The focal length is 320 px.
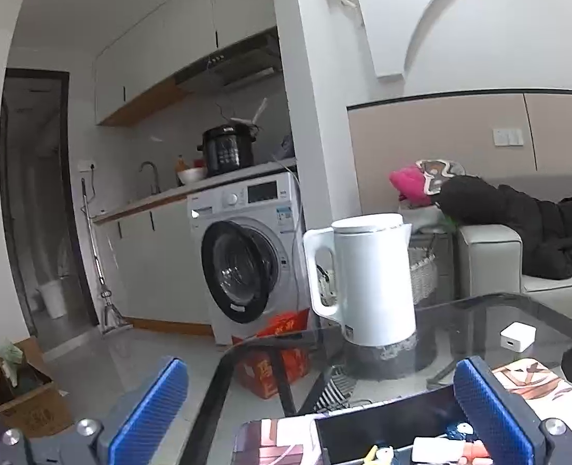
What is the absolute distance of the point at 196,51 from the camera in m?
1.698

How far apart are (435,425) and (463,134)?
160.7 centimetres

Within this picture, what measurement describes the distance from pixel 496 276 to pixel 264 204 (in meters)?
0.956

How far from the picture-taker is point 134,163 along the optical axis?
2585mm

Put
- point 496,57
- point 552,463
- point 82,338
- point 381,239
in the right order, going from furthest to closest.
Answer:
point 82,338 > point 496,57 > point 381,239 > point 552,463

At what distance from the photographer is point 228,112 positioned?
6.851 feet

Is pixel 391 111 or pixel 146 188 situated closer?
pixel 391 111

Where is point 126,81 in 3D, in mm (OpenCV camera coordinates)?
(-1237, -1166, 2022)

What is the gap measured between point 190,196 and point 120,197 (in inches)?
49.36

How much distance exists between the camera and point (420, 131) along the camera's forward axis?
61.52 inches

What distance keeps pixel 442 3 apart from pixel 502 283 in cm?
167.1

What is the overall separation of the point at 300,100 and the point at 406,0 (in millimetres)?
1019

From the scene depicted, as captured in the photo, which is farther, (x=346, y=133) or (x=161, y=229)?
(x=161, y=229)

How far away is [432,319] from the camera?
0.578m

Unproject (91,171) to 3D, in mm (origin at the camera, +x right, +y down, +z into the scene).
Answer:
(-1584, -525, 2204)

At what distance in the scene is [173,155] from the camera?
2347 mm

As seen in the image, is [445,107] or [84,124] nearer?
[445,107]

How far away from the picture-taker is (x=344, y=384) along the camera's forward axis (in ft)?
1.401

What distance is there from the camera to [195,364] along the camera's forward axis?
4.820 ft

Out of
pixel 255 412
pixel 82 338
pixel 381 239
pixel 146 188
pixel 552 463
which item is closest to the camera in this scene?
pixel 552 463

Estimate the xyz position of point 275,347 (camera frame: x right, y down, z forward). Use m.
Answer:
(-0.024, 0.227, 0.602)

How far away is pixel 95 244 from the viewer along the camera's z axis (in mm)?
2169

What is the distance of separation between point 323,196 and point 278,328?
56.4 cm
